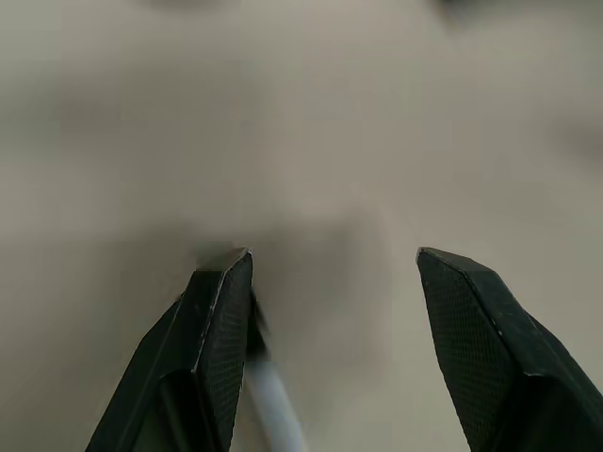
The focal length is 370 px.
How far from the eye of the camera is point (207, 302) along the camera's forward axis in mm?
69

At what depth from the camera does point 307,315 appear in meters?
0.121

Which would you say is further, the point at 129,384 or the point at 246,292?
the point at 246,292

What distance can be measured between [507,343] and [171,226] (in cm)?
10.0

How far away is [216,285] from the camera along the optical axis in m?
0.073

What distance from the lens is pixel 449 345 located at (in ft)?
0.267

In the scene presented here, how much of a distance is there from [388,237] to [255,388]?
2.71 inches

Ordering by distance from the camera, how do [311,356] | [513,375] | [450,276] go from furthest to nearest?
[311,356]
[450,276]
[513,375]

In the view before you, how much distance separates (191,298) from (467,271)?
0.056 metres

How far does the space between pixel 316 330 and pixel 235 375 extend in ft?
0.153

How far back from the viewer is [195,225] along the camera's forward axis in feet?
0.412

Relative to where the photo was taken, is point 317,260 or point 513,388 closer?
point 513,388

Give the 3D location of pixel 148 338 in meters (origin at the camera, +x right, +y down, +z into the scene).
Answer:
(-0.027, 0.020, 0.066)

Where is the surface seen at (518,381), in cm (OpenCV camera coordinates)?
(3.5, 2.5, 5.9)

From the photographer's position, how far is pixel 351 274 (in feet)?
0.425

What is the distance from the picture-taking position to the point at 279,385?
4.38 inches

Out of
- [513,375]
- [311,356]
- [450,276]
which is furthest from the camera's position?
[311,356]

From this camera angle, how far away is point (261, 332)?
0.117 meters

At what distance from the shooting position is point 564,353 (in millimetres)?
62

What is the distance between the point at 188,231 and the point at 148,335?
0.061 meters

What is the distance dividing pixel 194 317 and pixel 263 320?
0.054 m

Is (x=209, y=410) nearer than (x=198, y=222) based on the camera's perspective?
Yes

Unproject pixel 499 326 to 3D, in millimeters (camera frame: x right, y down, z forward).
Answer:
(34, 17, 64)
